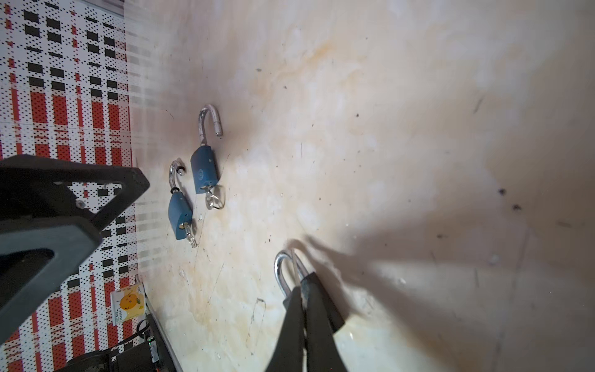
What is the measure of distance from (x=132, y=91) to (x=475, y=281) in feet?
2.337

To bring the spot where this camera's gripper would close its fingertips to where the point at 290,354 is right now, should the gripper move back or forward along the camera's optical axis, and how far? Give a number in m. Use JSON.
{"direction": "back", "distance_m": 0.034}

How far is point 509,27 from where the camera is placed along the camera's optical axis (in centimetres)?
6.1

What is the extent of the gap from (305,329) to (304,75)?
11.5 centimetres

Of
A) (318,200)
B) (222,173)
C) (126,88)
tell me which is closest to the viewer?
(318,200)

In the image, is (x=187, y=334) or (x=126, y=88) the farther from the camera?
(x=126, y=88)

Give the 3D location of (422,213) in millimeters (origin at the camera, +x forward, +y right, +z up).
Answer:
(80, 46, -11)

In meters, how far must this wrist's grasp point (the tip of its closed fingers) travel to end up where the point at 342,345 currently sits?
0.041

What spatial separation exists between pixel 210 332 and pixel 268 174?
0.682ft

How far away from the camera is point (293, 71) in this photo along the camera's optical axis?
4.87 inches

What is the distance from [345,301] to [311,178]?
0.063 meters

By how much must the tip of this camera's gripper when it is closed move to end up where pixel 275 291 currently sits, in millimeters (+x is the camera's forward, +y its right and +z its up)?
(54, -17, -23)

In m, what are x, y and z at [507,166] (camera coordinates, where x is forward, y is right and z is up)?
(0.063, 0.062, 0.004)

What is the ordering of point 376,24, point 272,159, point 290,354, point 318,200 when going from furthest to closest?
point 272,159 → point 318,200 → point 376,24 → point 290,354

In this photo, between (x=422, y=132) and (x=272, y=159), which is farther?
(x=272, y=159)

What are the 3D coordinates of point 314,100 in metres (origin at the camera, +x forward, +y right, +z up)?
(0.113, 0.007, 0.041)

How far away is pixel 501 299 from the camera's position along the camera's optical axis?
0.216ft

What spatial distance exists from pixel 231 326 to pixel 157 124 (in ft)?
1.081

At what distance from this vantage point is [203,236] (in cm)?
24.0

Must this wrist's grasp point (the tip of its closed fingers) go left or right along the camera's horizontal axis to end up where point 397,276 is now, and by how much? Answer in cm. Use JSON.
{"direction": "right", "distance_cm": 4.2}

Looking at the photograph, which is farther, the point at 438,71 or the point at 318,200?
the point at 318,200

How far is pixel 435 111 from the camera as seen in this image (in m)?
0.075

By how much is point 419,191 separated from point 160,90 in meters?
0.408

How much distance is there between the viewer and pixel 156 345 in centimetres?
40.1

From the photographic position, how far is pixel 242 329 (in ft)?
0.610

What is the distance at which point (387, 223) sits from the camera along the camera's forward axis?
90 mm

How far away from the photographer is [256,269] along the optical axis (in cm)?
16.4
